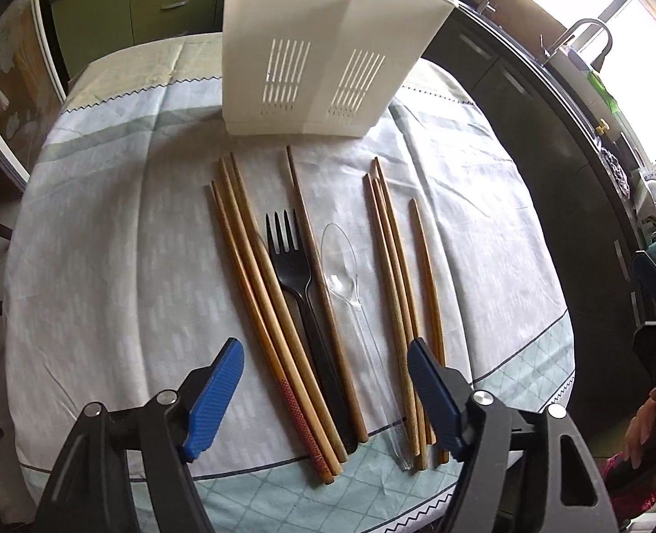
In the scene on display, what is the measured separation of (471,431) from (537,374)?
0.256m

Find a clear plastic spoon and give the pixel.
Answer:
[350, 289]

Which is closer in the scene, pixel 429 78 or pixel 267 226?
pixel 267 226

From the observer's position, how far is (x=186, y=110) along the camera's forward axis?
0.202 metres

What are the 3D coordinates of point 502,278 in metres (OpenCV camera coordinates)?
(0.176, 0.011, 0.241)

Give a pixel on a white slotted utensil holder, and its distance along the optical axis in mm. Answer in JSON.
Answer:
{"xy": [323, 55], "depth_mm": 143}

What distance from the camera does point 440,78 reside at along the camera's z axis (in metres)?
0.351

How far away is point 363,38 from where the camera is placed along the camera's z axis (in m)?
0.132

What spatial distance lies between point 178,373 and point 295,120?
0.205m

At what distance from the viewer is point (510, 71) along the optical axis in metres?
0.526

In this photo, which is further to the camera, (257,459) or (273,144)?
(273,144)

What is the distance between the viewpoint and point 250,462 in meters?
0.136

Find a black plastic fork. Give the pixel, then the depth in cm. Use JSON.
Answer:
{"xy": [298, 284], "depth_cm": 17.9}

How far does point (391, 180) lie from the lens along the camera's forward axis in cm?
23.3

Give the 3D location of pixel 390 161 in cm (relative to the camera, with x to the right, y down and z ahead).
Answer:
(5.9, -9.8, 24.1)

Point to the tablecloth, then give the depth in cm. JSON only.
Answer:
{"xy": [116, 257], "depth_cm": 15.1}

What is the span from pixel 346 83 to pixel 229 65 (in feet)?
0.277

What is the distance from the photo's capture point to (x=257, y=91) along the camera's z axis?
0.540 ft

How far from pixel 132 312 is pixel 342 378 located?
0.144m

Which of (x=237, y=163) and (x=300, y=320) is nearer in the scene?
(x=300, y=320)

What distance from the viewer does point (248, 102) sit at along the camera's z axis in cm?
17.3
